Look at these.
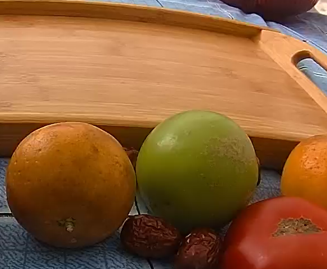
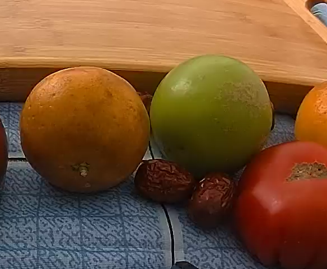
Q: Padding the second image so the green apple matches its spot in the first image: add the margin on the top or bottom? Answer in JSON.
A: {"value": "top"}
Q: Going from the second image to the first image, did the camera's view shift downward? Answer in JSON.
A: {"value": "no"}
